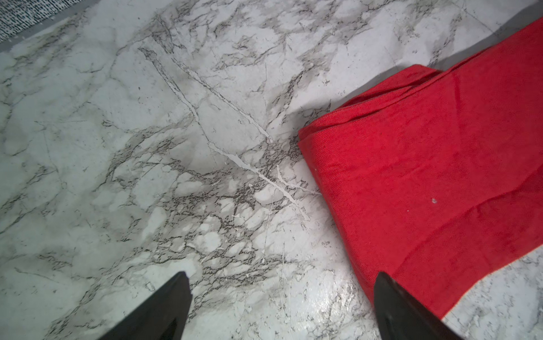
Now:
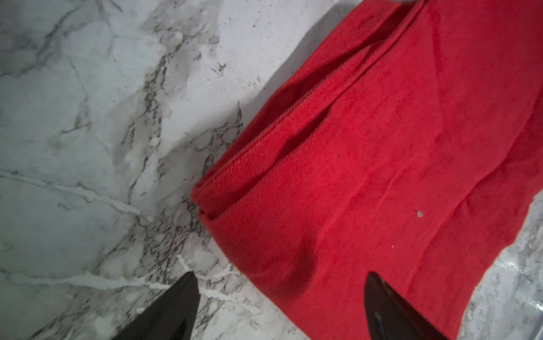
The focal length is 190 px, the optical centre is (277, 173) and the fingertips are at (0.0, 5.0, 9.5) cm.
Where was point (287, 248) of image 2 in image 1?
[342, 164]
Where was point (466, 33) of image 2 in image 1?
[482, 93]
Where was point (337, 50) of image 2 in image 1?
[392, 85]
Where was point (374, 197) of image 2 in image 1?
[400, 172]
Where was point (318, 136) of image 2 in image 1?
[371, 117]
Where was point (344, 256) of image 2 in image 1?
[372, 192]
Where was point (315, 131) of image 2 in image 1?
[371, 115]
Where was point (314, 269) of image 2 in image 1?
[353, 183]
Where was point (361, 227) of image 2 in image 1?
[387, 185]
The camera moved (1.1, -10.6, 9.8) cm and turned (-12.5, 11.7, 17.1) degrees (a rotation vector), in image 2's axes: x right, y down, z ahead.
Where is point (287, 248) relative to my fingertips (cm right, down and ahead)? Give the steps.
Same point in image 1: (342, 164)
Lens distortion: small
Corrected for the turn = (342, 164) rotated by (12.5, -11.7, -17.1) degrees = (292, 110)
Disparity in y = 110 - 248 = -138 px
Pixels from centre = 110 - 173 = -63 px
Depth = (focal length * move down - pixels from centre * move ahead) / disparity = (190 * (-10.6) - (-63) * 9.8) / (-138) = (-2014 - (-617.4)) / (-138) = -1396.6 / (-138) = 10.1 cm
Right of the camera: about 0.5 cm
Down from the camera: about 3.8 cm
Offset = (right, down, depth) - fingertips = (0.5, 3.8, 10.1) - (0.0, 5.0, 9.5) = (0.5, -1.2, 0.6) cm
If I closed now, would that point be between the fingertips? maybe
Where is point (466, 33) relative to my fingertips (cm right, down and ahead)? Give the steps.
Same point in image 1: (482, 93)
Lens distortion: small
Corrected for the turn = (482, 93) rotated by (12.5, -11.7, -17.1) degrees = (400, 6)
Disparity in x = 400 - 466 = -66 px
Pixels from centre = 400 - 277 = 123 px
Depth = (focal length * move right - pixels from centre * move ahead) / disparity = (190 * 1.1 - 123 * 9.8) / (-66) = (209 - 1205.4) / (-66) = -996.4 / (-66) = 15.1 cm
Right of the camera: about 15.0 cm
Down from the camera: about -10.5 cm
Offset = (right, down, depth) - fingertips = (15.0, -10.5, 15.1) - (0.0, 5.0, 9.5) = (15.0, -15.5, 5.6) cm
If I closed now, would that point be between the fingertips? no
